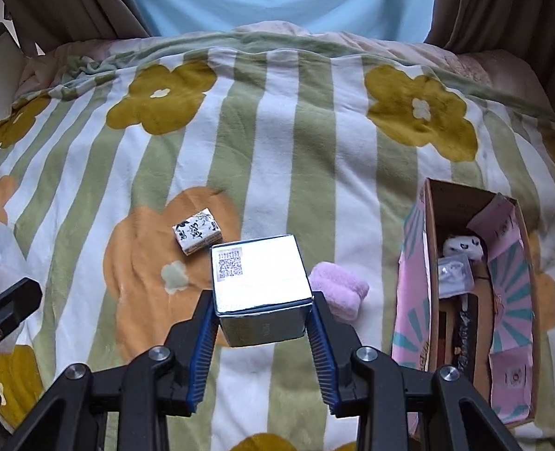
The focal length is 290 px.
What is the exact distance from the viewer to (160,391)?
64 millimetres

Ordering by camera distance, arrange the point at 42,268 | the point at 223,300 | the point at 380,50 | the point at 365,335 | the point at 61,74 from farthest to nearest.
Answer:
1. the point at 61,74
2. the point at 380,50
3. the point at 42,268
4. the point at 365,335
5. the point at 223,300

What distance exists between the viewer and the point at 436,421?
0.176 feet

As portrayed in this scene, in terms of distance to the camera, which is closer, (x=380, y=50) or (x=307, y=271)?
(x=307, y=271)

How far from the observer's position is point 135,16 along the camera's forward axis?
0.69m

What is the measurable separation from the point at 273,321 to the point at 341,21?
1080 mm

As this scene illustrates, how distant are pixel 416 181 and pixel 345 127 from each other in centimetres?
15.3

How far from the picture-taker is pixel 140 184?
45.5 cm

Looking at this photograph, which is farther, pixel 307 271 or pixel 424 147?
pixel 424 147

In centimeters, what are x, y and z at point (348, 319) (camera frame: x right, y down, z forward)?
(9.0, 11.8, 33.7)

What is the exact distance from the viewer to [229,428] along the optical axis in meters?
0.27

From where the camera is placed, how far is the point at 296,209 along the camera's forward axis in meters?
0.44

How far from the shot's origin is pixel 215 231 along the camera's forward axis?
1.339ft

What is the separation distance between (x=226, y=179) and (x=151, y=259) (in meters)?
0.18

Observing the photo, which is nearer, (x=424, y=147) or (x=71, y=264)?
(x=71, y=264)

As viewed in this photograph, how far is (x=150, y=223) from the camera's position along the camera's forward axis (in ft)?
1.41

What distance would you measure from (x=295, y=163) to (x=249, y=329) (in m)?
0.39

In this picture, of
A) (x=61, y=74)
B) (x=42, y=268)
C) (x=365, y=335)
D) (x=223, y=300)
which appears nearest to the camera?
(x=223, y=300)

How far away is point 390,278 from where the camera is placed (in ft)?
1.26

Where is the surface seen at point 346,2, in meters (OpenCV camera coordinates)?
(0.259, -0.785, 0.753)

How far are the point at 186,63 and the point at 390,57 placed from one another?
1.683 ft

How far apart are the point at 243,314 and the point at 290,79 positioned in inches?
23.10

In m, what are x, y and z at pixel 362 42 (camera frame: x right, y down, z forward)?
(0.233, -0.483, 0.617)
